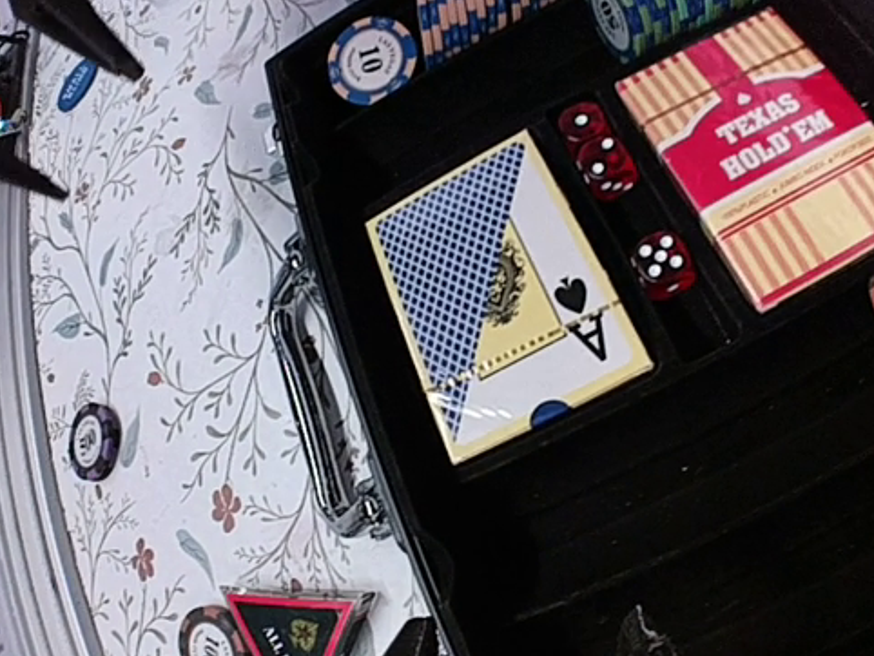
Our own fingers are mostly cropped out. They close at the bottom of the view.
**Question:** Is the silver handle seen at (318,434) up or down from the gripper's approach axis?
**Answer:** down

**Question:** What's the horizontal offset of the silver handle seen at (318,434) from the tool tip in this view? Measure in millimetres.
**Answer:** 73 mm to the left

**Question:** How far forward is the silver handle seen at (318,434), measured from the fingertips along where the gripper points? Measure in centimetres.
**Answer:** 11.4 cm

